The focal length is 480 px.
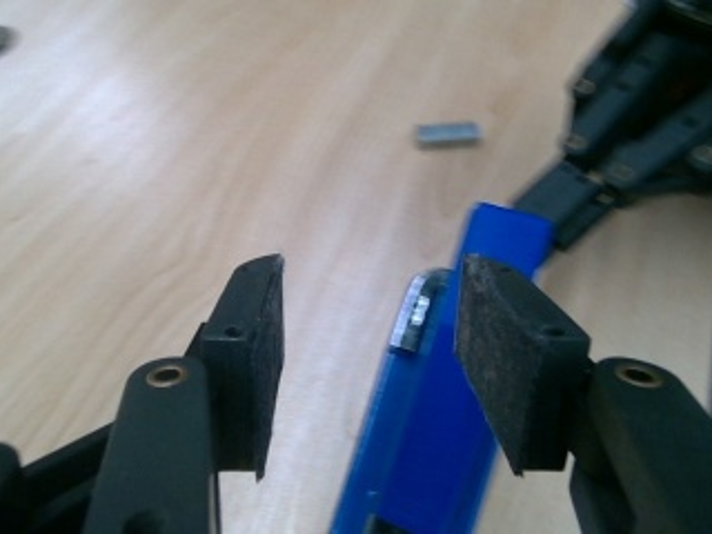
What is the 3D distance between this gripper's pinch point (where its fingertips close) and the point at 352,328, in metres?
0.120

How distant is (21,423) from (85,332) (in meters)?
0.048

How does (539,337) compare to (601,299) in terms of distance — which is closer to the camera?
(539,337)

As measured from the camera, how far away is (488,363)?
8.9cm

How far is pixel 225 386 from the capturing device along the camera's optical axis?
73 millimetres

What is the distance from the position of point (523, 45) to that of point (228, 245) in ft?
0.798

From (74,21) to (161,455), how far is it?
1.395 ft

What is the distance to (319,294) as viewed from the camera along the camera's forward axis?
24.1 cm

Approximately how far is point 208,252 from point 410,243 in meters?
0.107

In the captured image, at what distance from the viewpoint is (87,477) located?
0.205ft

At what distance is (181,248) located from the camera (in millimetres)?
255

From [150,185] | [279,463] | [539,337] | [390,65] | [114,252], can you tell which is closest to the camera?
[539,337]

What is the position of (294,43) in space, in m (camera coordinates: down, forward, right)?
(-0.160, 0.342, -0.044)

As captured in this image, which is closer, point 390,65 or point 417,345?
point 417,345

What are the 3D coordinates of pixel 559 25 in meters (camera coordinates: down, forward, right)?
(-0.169, 0.347, 0.141)

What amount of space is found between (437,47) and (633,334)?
8.78 inches

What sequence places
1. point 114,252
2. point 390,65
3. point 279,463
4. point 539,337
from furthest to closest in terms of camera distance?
point 390,65, point 114,252, point 279,463, point 539,337

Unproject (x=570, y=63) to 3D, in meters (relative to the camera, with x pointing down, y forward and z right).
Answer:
(-0.134, 0.326, 0.140)

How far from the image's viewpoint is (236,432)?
75mm

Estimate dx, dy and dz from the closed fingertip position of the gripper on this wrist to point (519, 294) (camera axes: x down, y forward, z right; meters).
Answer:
(-0.003, -0.029, 0.027)

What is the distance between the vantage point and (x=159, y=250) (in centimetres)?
25.4

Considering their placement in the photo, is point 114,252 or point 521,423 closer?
point 521,423

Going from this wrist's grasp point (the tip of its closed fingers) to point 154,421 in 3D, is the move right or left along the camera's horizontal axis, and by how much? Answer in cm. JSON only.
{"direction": "left", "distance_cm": 2.6}

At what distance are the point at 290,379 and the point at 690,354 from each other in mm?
180

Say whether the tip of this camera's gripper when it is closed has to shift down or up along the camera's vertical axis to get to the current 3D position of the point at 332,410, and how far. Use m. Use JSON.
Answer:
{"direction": "down", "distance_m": 0.056}

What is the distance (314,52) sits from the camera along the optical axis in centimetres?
33.7

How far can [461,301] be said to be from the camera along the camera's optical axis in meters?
0.102
